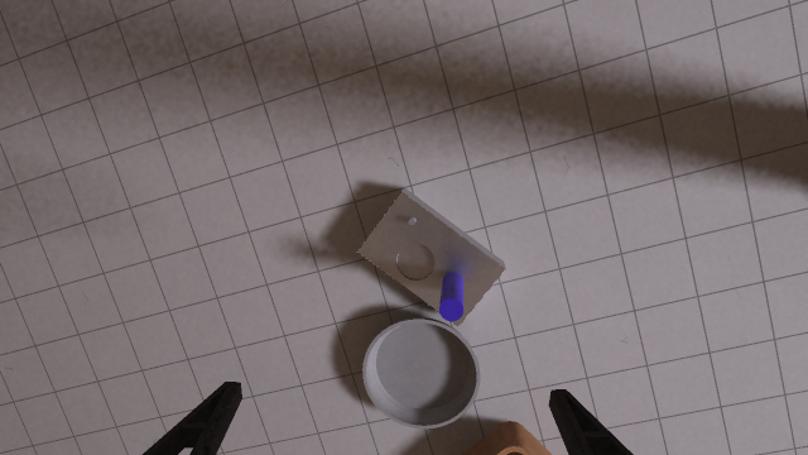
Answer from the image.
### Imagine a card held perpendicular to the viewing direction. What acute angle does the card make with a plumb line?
78°.

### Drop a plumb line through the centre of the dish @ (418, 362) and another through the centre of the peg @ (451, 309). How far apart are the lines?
0.07 meters.

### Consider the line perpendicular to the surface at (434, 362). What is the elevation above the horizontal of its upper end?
90°.

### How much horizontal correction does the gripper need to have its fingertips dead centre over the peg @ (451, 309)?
0.02 meters.

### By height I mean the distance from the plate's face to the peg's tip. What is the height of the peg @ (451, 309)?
0.05 meters.

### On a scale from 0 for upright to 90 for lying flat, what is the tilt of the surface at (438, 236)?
90°.

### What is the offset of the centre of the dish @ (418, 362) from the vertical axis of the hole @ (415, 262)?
0.08 meters.

